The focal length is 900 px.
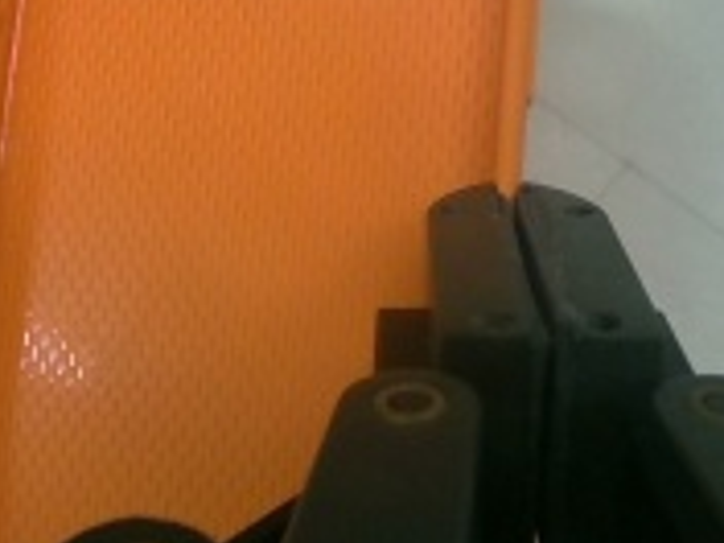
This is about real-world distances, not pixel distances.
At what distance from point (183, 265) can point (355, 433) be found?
5.8 centimetres

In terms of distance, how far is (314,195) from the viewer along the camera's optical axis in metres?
0.12

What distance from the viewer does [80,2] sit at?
0.426 feet

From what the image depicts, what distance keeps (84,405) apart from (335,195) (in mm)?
42

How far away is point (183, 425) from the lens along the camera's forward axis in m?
0.12

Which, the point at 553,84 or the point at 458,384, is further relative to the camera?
the point at 553,84

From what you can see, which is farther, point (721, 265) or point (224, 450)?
point (721, 265)

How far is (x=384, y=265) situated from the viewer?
0.12 m

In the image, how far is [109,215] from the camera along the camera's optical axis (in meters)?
0.12

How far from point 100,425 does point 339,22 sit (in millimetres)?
62

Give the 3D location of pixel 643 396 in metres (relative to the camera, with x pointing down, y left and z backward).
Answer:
(0.010, -0.024, -0.074)

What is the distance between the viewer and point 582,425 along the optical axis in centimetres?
7.5

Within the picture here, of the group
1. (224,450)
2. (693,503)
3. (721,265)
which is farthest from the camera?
(721,265)

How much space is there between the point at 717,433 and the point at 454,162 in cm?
5.8

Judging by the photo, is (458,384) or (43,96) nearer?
(458,384)

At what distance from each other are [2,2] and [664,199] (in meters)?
0.10

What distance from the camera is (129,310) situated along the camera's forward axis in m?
0.12

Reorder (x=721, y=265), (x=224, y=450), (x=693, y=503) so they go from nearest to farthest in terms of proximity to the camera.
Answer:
(x=693, y=503) < (x=224, y=450) < (x=721, y=265)

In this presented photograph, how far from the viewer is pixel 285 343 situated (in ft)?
0.38

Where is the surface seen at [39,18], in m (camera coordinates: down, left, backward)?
(-0.037, 0.046, -0.130)

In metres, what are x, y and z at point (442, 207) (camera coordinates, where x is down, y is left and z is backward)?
(-0.007, -0.009, -0.102)

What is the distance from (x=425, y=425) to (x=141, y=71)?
7.8 cm

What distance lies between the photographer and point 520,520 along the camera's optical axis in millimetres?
75
